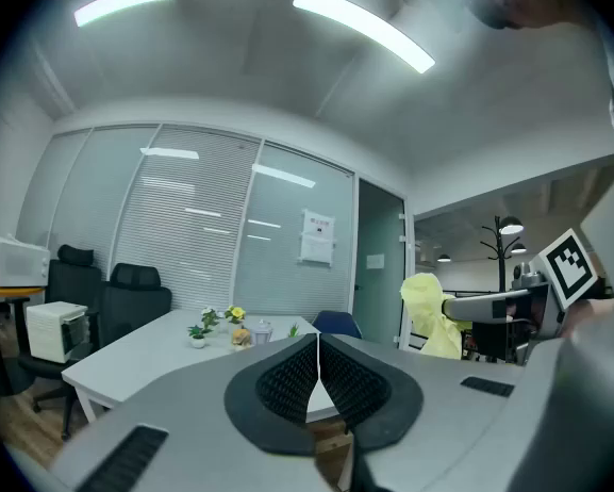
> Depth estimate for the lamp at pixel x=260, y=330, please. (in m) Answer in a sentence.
Measured from the camera, the lamp at pixel x=260, y=330 is 0.47 metres away.
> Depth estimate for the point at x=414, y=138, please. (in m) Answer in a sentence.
Measured from the camera, the point at x=414, y=138 is 1.98 metres away.
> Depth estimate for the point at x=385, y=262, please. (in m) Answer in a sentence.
Measured from the camera, the point at x=385, y=262 is 2.22 metres away.
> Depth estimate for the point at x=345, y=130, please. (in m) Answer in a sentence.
Measured from the camera, the point at x=345, y=130 is 1.95 metres away.
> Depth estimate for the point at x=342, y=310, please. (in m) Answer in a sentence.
Measured from the camera, the point at x=342, y=310 is 1.51 metres away.
